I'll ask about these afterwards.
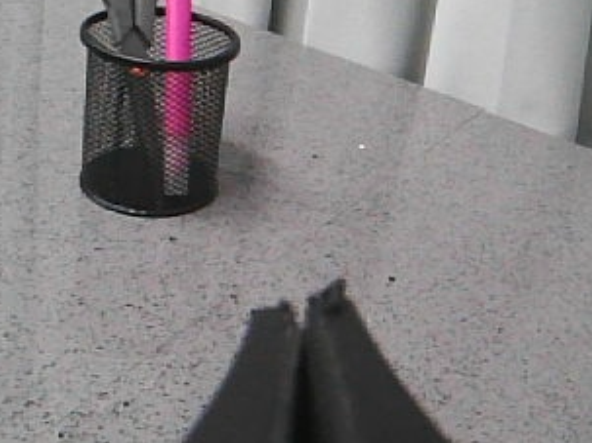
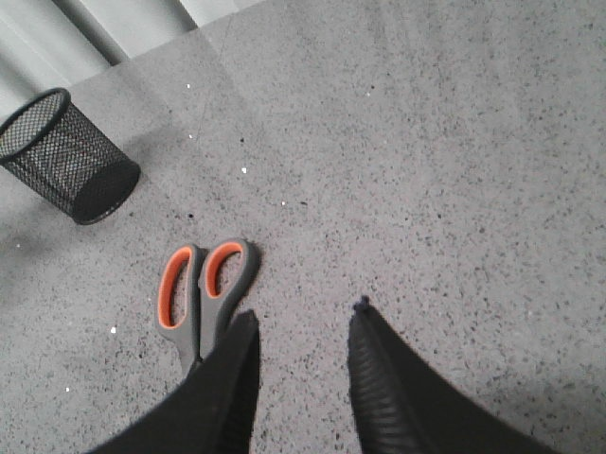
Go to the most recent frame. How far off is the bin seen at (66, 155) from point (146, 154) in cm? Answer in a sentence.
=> A straight line from point (146, 154) to the bin seen at (66, 155) would be 8.8 cm long.
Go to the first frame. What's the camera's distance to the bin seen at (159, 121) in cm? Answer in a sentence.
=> Measured from the camera, the bin seen at (159, 121) is 52.6 cm away.
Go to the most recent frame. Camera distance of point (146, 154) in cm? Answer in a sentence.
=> By my estimate, point (146, 154) is 48.3 cm from the camera.
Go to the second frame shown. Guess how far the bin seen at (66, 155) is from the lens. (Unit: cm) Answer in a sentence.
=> The camera's distance to the bin seen at (66, 155) comes out to 40.8 cm.
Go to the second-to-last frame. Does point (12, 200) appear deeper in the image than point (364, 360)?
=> yes
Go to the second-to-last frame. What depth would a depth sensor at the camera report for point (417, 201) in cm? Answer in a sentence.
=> The camera sees point (417, 201) at a depth of 60.2 cm.
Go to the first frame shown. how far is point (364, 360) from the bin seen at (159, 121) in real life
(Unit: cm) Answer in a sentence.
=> The vector from the bin seen at (159, 121) to point (364, 360) has a length of 44.2 cm.
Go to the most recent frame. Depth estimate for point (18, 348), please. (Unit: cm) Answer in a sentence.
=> Seen from the camera, point (18, 348) lies at a depth of 38.1 cm.
